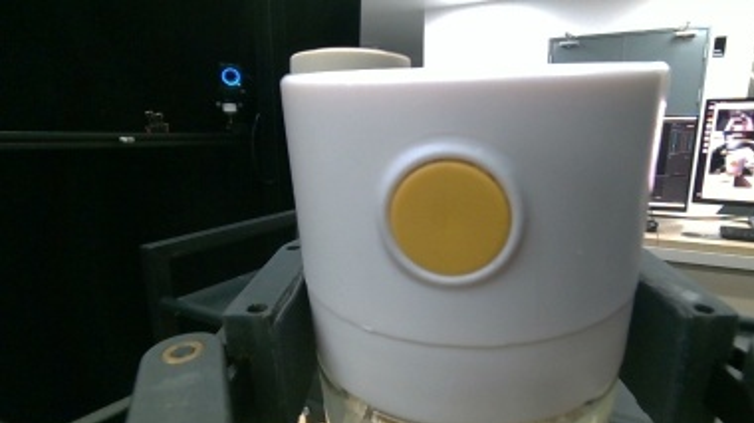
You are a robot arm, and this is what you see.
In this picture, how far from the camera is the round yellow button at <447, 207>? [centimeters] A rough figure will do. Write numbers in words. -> six centimetres
